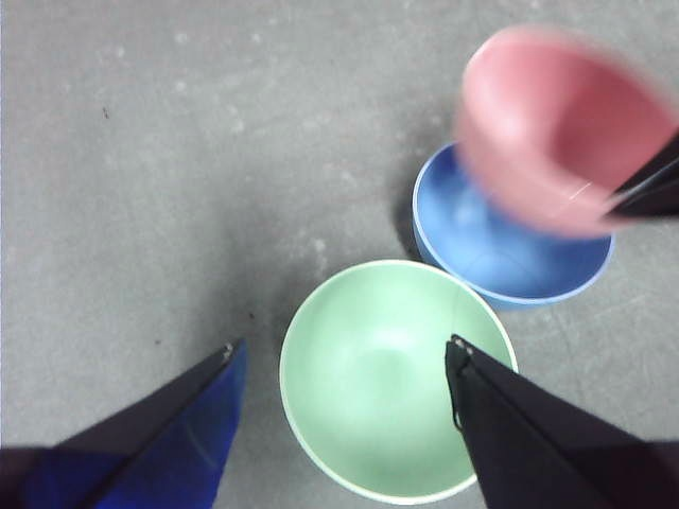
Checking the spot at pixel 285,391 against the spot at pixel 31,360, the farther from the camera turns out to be the spot at pixel 31,360.
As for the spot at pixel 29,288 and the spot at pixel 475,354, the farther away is the spot at pixel 29,288.
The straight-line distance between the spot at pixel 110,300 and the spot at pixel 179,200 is 10.7 centimeters.
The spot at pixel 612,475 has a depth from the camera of 6.5 centimeters.
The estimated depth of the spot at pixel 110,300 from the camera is 39.7 centimeters.
